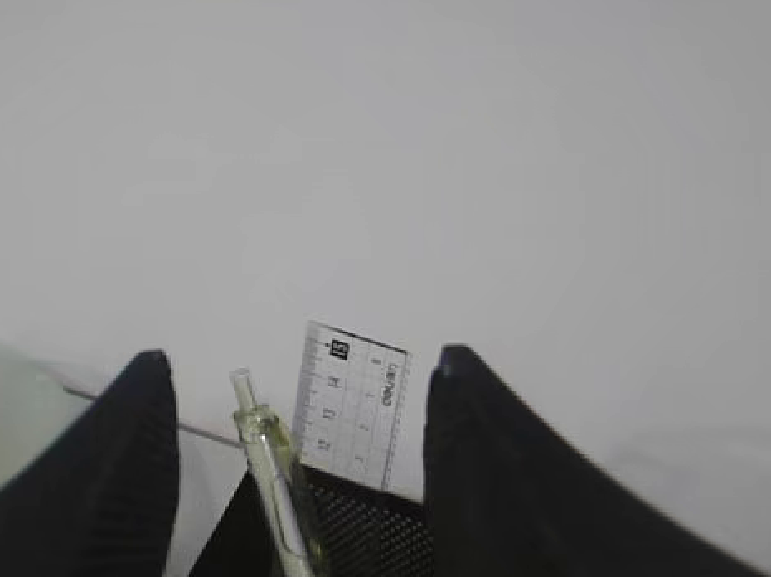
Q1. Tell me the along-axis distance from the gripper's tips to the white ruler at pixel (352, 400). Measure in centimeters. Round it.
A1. 8 centimeters.

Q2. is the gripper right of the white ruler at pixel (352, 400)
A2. No.

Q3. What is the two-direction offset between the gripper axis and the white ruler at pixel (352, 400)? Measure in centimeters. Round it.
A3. Right: 2 centimeters and down: 7 centimeters.

